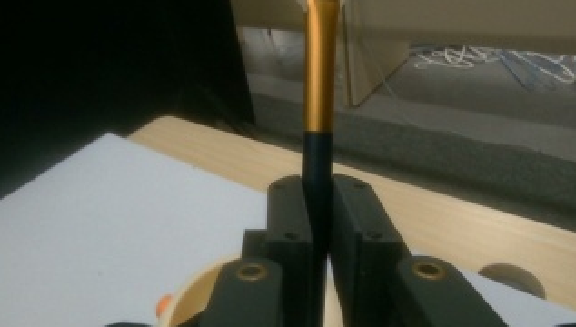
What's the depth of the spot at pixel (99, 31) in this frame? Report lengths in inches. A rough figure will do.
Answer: around 48 in
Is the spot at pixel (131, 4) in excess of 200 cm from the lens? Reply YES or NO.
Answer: NO
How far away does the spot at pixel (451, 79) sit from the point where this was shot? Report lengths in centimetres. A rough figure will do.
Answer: around 186 cm
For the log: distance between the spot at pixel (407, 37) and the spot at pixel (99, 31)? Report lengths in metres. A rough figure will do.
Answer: around 1.06 m
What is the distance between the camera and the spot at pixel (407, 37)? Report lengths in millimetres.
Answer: around 1489 mm
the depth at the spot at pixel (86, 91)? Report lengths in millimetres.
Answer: around 1230 mm
